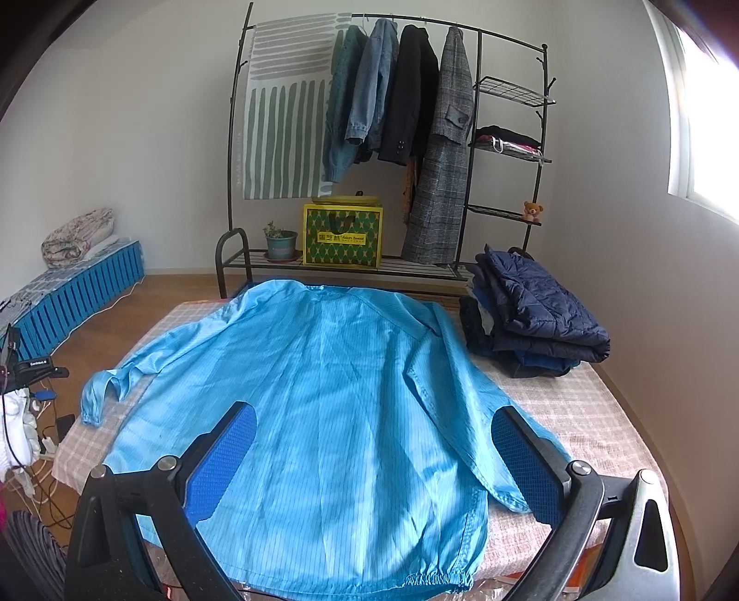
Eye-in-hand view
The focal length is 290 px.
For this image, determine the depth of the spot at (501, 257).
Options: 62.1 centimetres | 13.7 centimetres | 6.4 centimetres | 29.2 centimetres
62.1 centimetres

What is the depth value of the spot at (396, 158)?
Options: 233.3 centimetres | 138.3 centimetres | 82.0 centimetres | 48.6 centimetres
82.0 centimetres

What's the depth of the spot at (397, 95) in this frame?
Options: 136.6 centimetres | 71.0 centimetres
71.0 centimetres

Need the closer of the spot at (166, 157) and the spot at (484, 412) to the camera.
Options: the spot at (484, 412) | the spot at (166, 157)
the spot at (484, 412)

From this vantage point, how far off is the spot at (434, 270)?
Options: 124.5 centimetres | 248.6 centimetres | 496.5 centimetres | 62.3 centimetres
124.5 centimetres

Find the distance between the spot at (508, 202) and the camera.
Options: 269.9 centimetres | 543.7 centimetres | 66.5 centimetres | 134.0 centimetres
134.0 centimetres

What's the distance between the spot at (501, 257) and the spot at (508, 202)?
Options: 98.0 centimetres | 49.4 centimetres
98.0 centimetres

